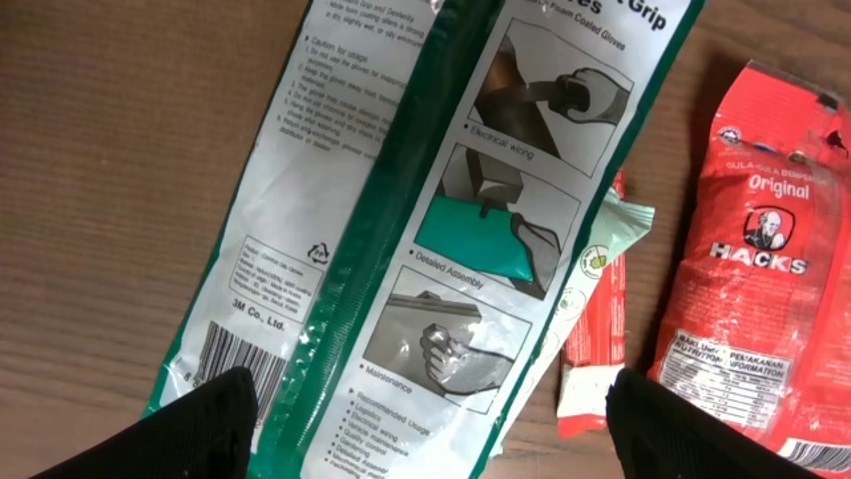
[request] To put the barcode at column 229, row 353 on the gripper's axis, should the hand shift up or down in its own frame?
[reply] down
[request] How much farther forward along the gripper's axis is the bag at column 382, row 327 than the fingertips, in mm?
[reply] 53 mm
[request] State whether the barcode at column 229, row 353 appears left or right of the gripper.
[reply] left
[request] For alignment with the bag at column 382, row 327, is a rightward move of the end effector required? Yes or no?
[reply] no
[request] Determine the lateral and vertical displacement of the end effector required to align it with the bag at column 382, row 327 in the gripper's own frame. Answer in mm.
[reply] 16 mm left / 23 mm down
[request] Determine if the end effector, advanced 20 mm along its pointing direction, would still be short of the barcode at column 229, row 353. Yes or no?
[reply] yes
